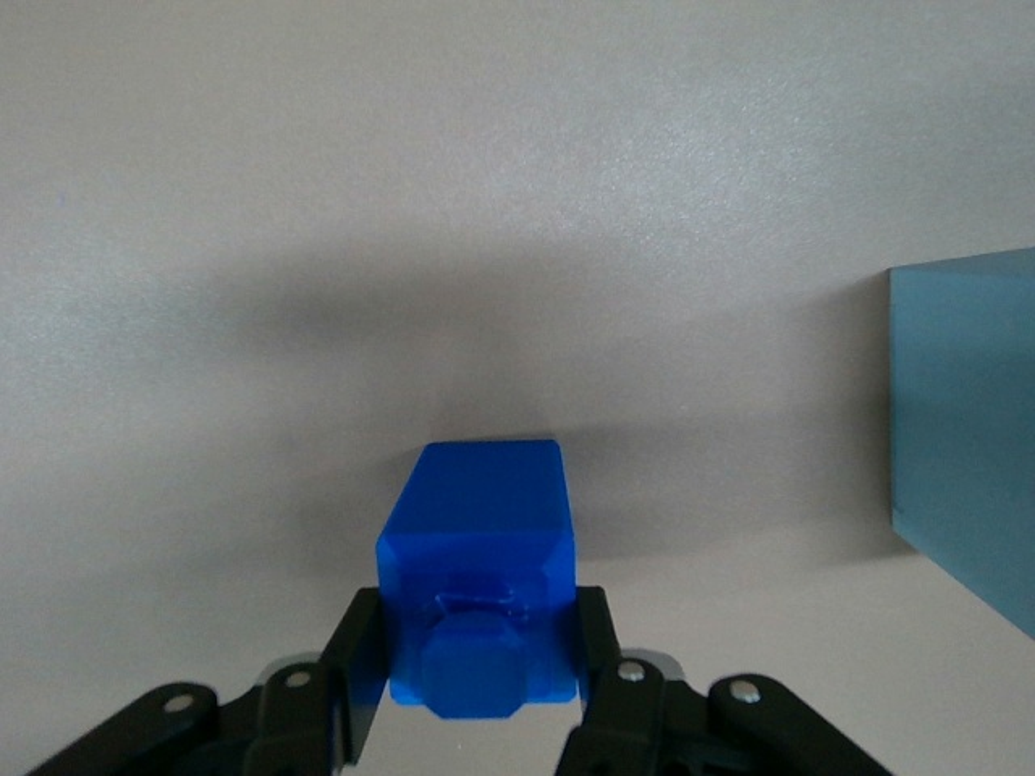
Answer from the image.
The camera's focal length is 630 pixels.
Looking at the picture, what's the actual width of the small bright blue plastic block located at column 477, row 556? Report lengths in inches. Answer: 1.7
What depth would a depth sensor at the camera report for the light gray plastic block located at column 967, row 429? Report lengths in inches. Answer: 6.3
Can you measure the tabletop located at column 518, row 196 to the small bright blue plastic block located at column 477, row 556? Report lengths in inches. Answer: 4.3
